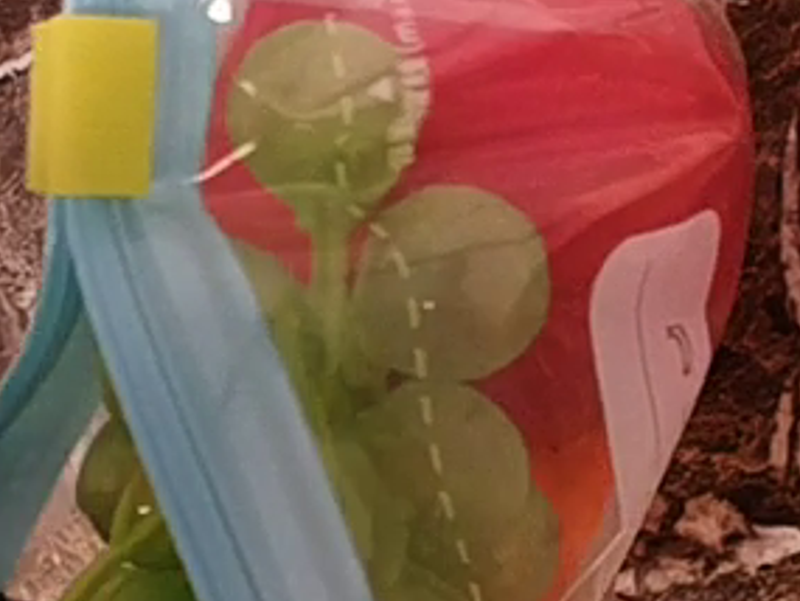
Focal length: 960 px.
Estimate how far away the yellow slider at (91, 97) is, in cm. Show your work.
Actual size ~ 1.4 cm
Edge pixels: (88, 199), (94, 16)
Size in pixels = sqrt((94 - 88)**2 + (199 - 16)**2) = 183 px
Depth = focal length * actual size / size in pixels = 960 * 1.4 / 183 = 7.3 cm
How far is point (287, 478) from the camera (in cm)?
7.5
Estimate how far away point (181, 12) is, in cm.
7.3
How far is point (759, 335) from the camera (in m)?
0.180
